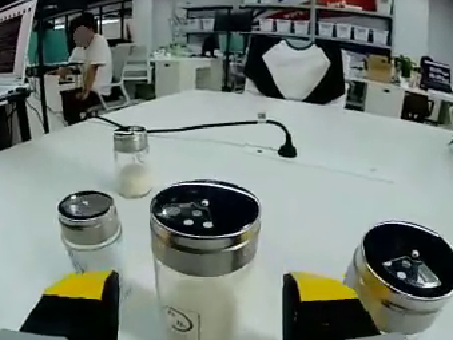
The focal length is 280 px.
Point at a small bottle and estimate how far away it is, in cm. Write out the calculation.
Pixel: (130, 141)
Edges: (129, 128), (136, 197)
Size in pixels = √((136 − 129)² + (197 − 128)²) = 69 px
True size ≈ 9.1 cm
Depth = focal length × true size ÷ size in pixels = 280 × 9.1 ÷ 69 = 36.9 cm
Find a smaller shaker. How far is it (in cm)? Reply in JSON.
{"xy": [91, 232], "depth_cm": 17.2}
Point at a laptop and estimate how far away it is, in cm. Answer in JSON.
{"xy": [8, 27], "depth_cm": 60.8}
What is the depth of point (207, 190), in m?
0.14
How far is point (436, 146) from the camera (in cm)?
57.7
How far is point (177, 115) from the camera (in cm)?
77.6
